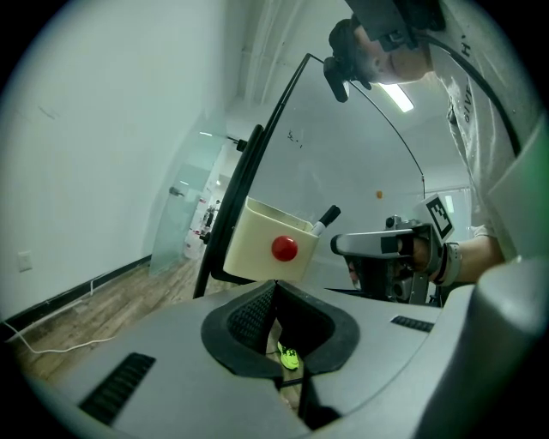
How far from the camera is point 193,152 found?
60.33 inches

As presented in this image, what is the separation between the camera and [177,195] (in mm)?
1465

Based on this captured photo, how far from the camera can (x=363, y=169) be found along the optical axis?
0.38 m

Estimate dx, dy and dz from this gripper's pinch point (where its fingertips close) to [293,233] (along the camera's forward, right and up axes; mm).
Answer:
(60, 18, 31)

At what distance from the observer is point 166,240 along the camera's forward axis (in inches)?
55.37

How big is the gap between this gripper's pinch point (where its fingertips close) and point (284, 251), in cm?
4.2

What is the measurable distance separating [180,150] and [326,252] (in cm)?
187.0

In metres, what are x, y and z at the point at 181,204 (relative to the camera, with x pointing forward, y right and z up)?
(1.597, -1.318, 0.174)

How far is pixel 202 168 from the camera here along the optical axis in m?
1.86

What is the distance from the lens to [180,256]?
5.811 feet

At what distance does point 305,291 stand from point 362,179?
43.3 cm

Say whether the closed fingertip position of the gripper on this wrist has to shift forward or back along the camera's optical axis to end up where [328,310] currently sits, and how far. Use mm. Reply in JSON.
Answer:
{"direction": "back", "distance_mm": 51}

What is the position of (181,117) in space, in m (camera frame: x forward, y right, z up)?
(1.068, -1.069, 1.149)

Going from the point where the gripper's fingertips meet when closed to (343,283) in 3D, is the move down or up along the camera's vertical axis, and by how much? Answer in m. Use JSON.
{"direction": "down", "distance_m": 0.150}

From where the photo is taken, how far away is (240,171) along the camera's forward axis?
246 mm

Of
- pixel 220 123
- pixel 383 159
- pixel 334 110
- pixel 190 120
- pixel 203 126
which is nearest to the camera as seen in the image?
pixel 334 110

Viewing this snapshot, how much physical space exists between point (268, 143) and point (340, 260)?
36.1cm

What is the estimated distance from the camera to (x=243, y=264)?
0.15 m

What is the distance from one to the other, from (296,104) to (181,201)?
6.146ft

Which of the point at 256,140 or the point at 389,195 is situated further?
the point at 389,195

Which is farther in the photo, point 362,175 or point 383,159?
point 383,159

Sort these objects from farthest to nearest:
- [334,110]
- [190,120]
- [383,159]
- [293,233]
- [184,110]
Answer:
[190,120] > [184,110] > [383,159] > [334,110] > [293,233]

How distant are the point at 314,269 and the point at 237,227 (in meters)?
0.24

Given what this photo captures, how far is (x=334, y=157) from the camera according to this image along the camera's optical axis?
335 mm

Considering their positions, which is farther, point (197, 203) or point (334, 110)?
point (197, 203)

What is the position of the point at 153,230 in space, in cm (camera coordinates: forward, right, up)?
(117.3, -139.6, -15.7)

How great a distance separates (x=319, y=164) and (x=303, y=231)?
0.23m
